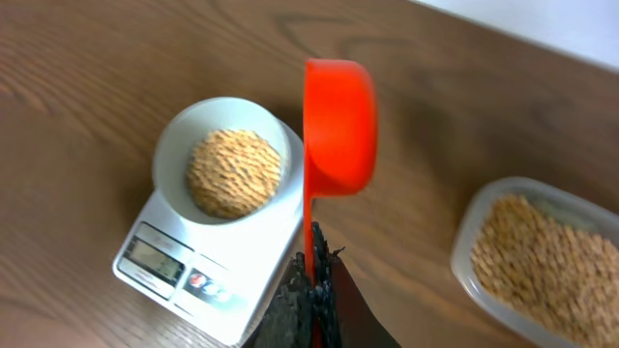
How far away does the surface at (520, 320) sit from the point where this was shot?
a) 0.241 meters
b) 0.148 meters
a)
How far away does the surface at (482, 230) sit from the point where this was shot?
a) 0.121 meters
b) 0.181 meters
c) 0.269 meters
c)
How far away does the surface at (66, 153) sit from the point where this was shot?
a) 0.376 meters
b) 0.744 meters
a)
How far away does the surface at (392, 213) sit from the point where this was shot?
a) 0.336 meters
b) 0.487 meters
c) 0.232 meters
a)
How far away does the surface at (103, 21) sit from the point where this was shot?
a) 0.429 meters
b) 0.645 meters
a)
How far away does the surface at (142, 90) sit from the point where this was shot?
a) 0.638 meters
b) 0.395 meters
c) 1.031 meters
b)
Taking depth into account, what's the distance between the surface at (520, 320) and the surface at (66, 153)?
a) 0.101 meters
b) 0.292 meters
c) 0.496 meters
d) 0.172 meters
c)
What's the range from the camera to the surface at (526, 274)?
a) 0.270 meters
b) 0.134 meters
a)
